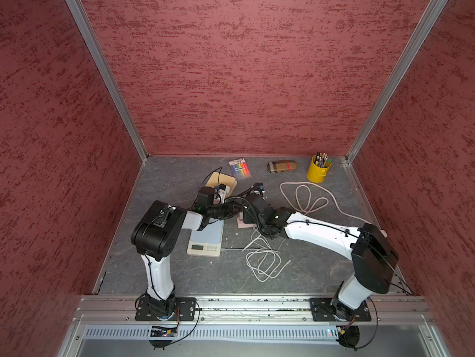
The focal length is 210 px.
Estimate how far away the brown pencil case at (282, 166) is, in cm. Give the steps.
True size ≈ 17.2 cm
Endpoints: (266, 166), (297, 166)
Apparent size = 297 − 266 = 31 px
Distance = focal length × true size ÷ apparent size = 210 × 17.2 ÷ 31 = 116.5 cm
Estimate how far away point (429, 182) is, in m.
0.758
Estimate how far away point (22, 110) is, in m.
0.558
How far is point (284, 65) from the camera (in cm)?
87.0
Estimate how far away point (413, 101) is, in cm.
82.9
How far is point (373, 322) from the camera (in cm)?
73.5
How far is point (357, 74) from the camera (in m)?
0.905
